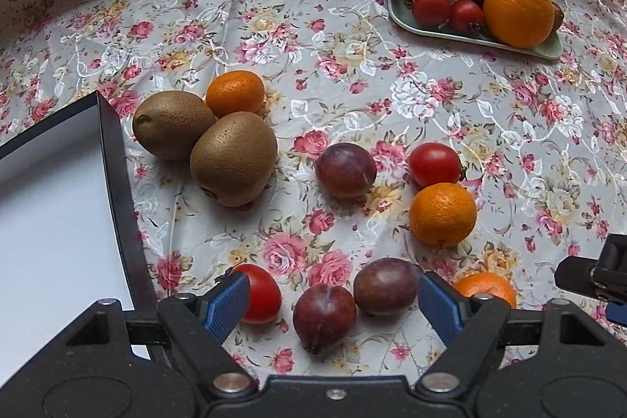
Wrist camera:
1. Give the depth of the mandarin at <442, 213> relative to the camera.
Around 19.4 centimetres
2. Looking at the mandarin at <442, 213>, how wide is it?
Around 4.1 centimetres
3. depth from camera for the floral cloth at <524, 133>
Around 25.4 centimetres
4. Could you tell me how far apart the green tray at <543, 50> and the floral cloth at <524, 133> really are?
Around 10.5 centimetres
